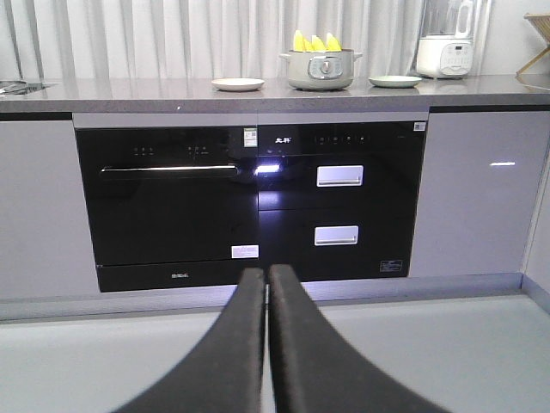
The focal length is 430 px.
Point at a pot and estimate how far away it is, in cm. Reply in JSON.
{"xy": [314, 70], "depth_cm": 155.3}
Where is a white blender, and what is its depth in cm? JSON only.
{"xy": [455, 56], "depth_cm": 184.2}
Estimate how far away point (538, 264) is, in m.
1.64
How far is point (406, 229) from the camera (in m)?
1.60
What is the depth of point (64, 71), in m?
1.95
